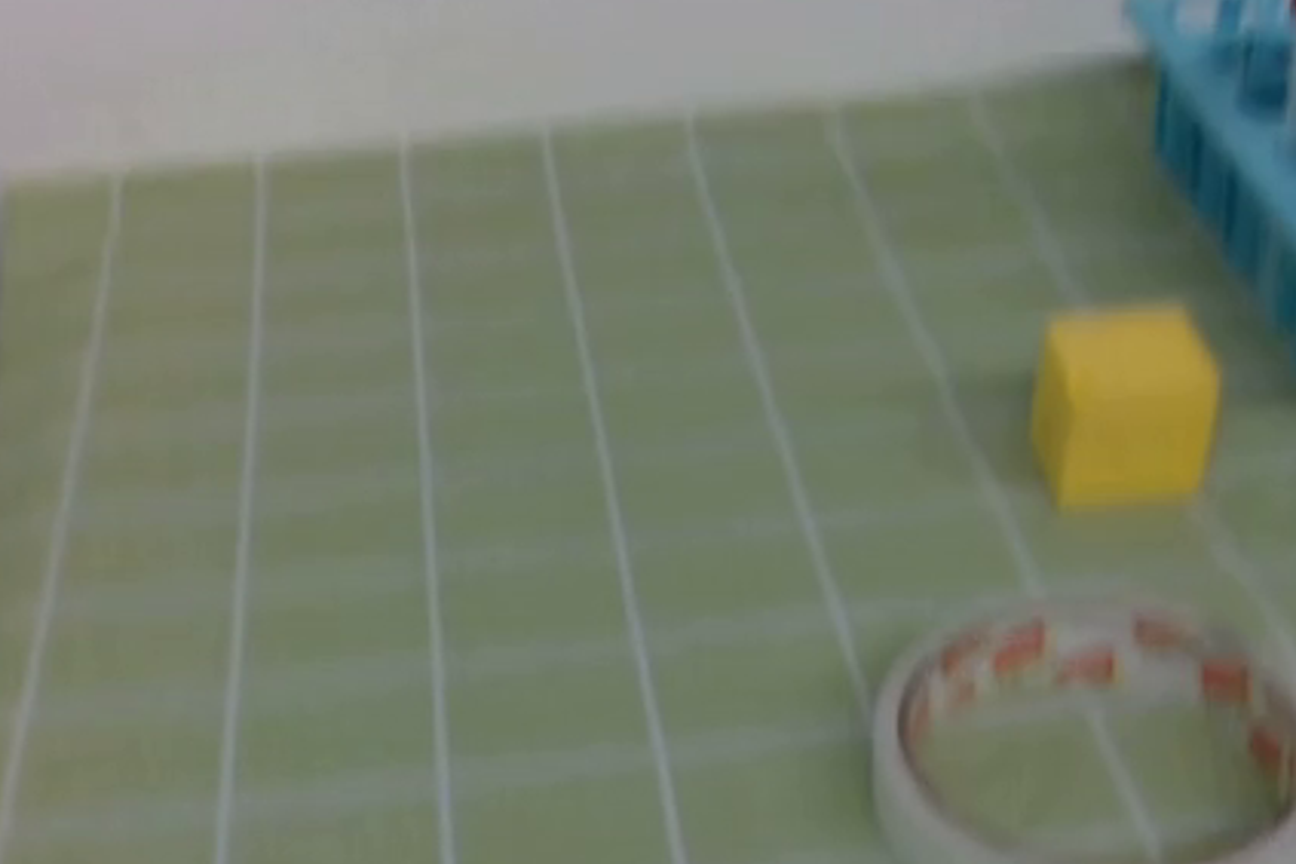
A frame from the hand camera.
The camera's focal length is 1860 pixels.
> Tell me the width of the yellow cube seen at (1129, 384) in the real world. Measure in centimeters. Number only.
4.6
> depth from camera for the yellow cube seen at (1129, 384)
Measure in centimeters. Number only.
46.4
